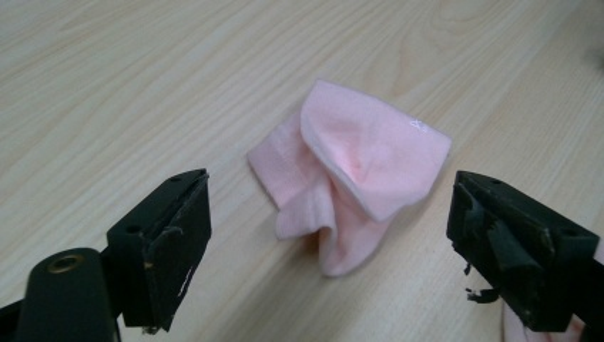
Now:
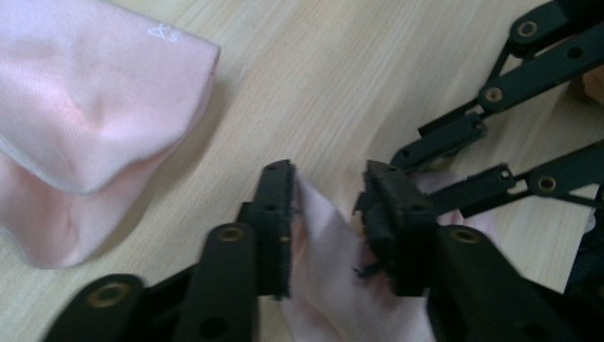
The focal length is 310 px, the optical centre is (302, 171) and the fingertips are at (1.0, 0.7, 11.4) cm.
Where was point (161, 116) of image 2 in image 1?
[408, 178]
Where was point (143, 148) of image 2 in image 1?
[408, 198]
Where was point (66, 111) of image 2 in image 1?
[345, 166]
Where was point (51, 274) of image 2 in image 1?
[318, 280]
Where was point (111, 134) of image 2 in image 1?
[375, 186]
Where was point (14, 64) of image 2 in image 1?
[328, 134]
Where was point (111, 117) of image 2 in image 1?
[373, 175]
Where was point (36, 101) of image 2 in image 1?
[332, 156]
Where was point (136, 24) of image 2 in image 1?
[402, 118]
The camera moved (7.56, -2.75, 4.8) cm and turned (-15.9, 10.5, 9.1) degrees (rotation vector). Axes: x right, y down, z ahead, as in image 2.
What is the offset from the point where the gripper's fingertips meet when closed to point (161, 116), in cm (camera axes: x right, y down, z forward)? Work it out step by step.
Match in image 1: (408, 178)
Lens distortion: small
Without the rotation = (408, 178) rotated by (15.9, -10.5, -9.1) degrees = (343, 79)
Shift in x = 343 - 161 = 182 px
Pixels from centre = 343 - 302 = 41 px
Depth = (focal length * move right - pixels from centre * move ahead) / shift = (310 * 7.56 - 41 * 4.8) / 182 = (2343.6 - 196.8) / 182 = 2146.8 / 182 = 11.8 cm
Right of the camera = (x - centre x) * depth / focal length = (161 - 302) * 11.8 / 310 = -5.4 cm
Down from the camera = (y - centre y) * depth / focal length = (116 - 171) * 11.8 / 310 = -2.1 cm
From the fingertips = (right, down, depth) - fingertips = (-5.4, -2.1, 11.8) - (1.0, 0.7, 11.4) = (-6.4, -2.8, 0.4) cm
Between the fingers? no
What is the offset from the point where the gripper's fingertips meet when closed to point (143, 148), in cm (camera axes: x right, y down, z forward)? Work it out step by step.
Match in image 1: (408, 198)
Lens distortion: small
Without the rotation = (408, 198) rotated by (15.9, -10.5, -9.1) degrees = (345, 100)
Shift in x = 345 - 143 = 202 px
Pixels from centre = 345 - 302 = 43 px
Depth = (focal length * move right - pixels from centre * move ahead) / shift = (310 * 7.56 - 43 * 4.8) / 202 = (2343.6 - 206.4) / 202 = 2137.2 / 202 = 10.6 cm
Right of the camera = (x - centre x) * depth / focal length = (143 - 302) * 10.6 / 310 = -5.4 cm
Down from the camera = (y - centre y) * depth / focal length = (148 - 171) * 10.6 / 310 = -0.8 cm
From the fingertips = (right, down, depth) - fingertips = (-5.4, -0.8, 10.6) - (1.0, 0.7, 11.4) = (-6.4, -1.5, -0.8) cm
Between the fingers? no
